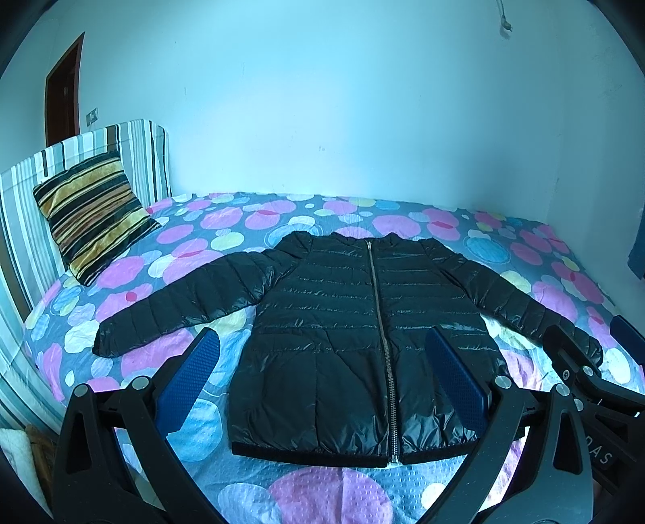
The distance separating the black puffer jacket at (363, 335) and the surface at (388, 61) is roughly 89.7cm.
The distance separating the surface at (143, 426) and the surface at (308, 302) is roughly 38.1cm.
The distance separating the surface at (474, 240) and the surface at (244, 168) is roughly 91.8cm.
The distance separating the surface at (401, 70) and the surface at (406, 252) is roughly 67.6cm.
